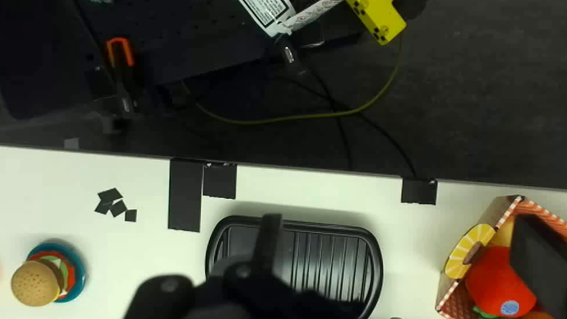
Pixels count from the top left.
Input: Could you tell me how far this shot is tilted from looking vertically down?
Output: 13°
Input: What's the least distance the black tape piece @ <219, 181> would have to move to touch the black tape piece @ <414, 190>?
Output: 24 centimeters
